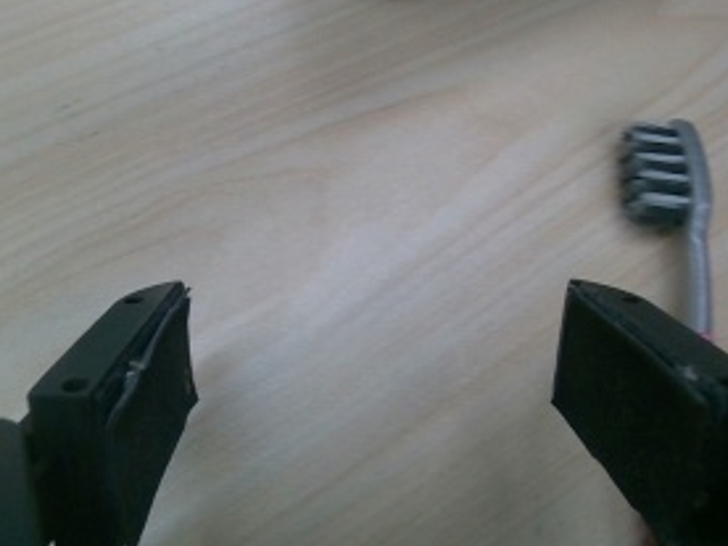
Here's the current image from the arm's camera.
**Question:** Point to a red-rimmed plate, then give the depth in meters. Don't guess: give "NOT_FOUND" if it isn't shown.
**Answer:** NOT_FOUND

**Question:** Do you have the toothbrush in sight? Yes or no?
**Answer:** yes

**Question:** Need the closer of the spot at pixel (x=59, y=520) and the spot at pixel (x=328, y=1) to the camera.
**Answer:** the spot at pixel (x=59, y=520)

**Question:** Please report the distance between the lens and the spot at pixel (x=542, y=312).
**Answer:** 0.138 m

